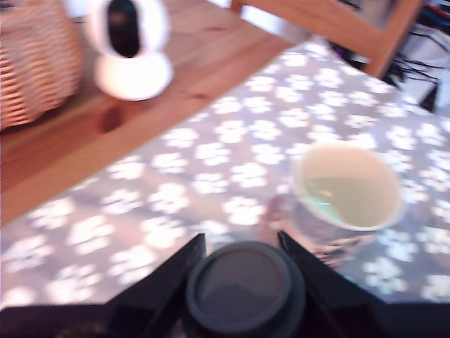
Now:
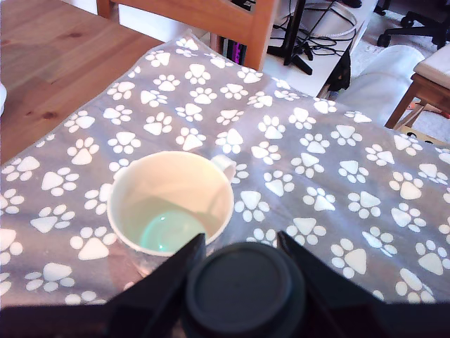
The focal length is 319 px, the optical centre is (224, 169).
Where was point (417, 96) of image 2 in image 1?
out of view
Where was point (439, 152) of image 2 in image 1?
out of view
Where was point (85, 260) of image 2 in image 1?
[235, 224]
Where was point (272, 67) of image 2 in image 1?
hidden
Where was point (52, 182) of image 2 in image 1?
[205, 153]
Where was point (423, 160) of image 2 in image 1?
out of view
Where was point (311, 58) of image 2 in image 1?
[401, 80]
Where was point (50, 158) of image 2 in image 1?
[203, 132]
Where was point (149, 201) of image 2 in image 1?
[302, 183]
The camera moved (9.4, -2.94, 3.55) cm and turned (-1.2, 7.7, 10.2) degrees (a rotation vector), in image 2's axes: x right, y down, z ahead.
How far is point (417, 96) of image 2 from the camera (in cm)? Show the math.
Same point in image 1: out of view, so can't triangulate
Depth by eye ≈ 95.3 cm
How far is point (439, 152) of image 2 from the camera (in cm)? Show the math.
Same point in image 1: out of view, so can't triangulate
Depth by eye ≈ 37.1 cm
